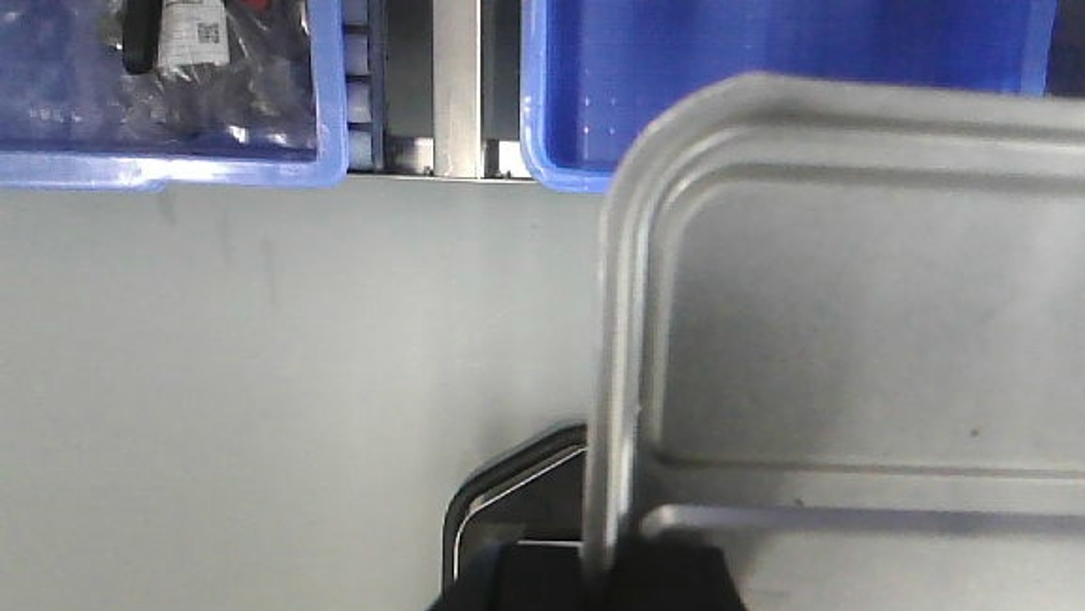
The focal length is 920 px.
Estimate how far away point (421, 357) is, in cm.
97.6
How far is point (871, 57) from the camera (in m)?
0.730
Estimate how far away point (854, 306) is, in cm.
12.9
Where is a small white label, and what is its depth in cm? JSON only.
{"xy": [194, 38], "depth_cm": 62.2}
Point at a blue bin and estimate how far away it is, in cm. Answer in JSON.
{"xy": [609, 65], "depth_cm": 75.6}
